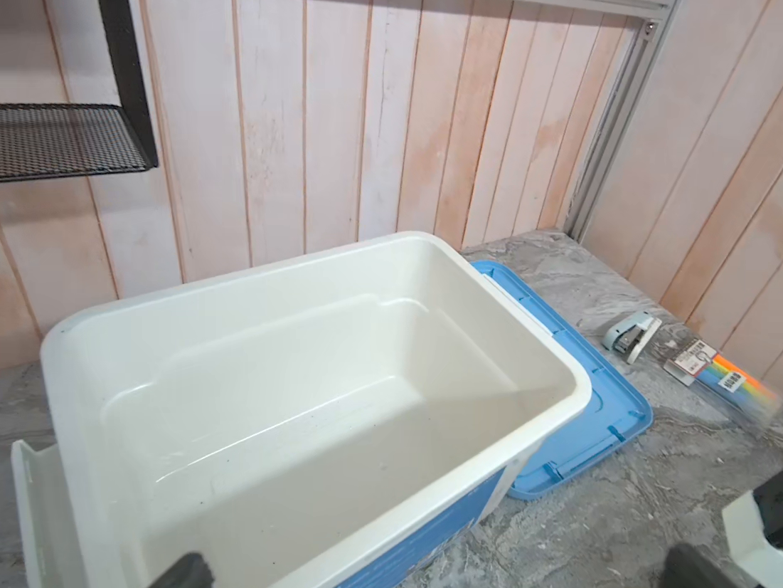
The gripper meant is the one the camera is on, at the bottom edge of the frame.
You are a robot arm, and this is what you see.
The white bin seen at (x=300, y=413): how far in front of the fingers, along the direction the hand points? 333 mm.
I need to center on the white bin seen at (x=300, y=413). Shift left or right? Left.
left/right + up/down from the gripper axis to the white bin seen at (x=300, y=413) Left 134 mm and down 231 mm.
